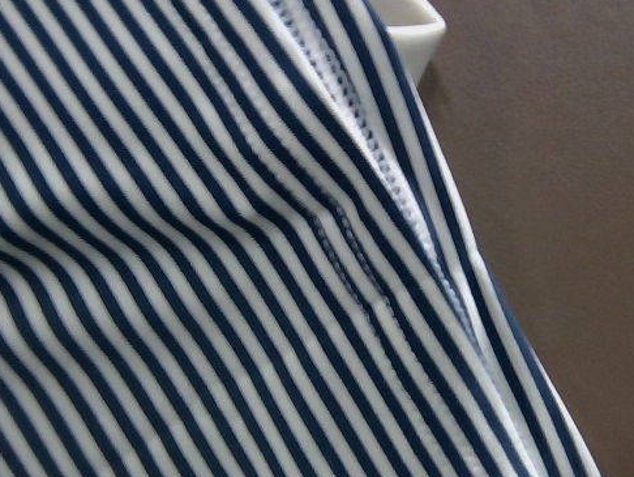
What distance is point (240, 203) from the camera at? 13.9 cm.
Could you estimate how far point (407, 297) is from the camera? 14.0 cm.
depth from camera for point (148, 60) 14.1 cm.
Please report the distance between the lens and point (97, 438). 14.0 cm.
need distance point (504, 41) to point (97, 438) 13.9 cm.
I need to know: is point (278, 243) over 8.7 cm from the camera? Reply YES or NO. YES.
